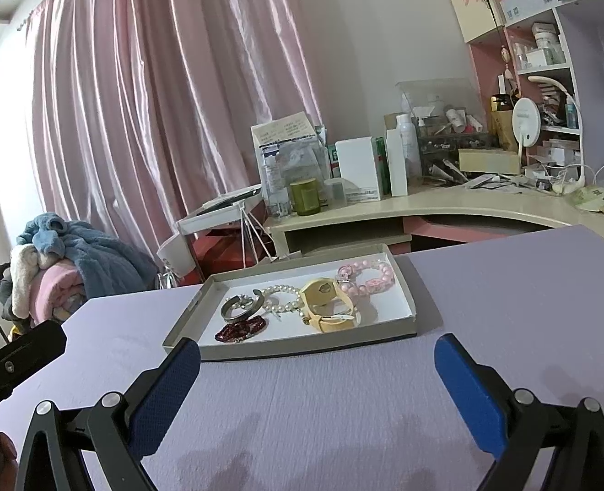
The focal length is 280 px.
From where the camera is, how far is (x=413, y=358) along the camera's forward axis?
0.235 metres

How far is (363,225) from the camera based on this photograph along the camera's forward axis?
0.835 metres

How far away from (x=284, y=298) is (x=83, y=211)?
1.398 metres

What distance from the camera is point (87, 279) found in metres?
0.839

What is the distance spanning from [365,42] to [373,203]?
708mm

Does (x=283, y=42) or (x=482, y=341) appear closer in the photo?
(x=482, y=341)

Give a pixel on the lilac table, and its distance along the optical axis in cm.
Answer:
[525,303], 24.2 cm

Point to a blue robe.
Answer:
(81, 253)

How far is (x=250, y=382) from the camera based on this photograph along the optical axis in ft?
0.847

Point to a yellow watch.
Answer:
(326,308)

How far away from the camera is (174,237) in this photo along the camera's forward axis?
0.743m

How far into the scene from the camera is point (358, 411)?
0.199 metres

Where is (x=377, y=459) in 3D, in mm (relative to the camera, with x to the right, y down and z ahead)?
(51, 151, 153)

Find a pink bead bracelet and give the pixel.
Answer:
[371,277]

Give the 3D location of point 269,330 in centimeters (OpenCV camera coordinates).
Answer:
(-4.0, 10.3, 33.5)

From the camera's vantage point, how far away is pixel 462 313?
0.269m

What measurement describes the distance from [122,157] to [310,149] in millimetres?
882

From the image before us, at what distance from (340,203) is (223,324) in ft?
1.843

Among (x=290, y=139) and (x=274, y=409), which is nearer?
(x=274, y=409)

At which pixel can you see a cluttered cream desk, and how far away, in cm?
(456,207), 62.1 cm

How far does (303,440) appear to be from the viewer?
0.602ft

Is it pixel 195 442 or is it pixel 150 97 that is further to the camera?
pixel 150 97

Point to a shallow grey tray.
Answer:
(300, 349)
